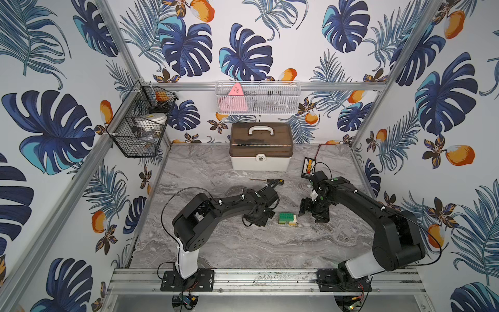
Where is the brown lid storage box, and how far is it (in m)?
(253, 146), 0.945 m
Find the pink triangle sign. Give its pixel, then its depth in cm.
(235, 99), 94.6 cm
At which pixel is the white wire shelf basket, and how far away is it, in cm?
(259, 97), 95.4 cm
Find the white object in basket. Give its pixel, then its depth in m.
(155, 119), 0.816 m
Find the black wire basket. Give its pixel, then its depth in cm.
(138, 129), 95.6 cm
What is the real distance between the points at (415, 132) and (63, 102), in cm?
123.7
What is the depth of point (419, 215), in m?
0.764
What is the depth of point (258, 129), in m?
1.012
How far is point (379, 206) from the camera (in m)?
0.511
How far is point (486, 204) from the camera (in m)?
0.545
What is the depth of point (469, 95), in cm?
59.6
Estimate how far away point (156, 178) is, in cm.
112.6
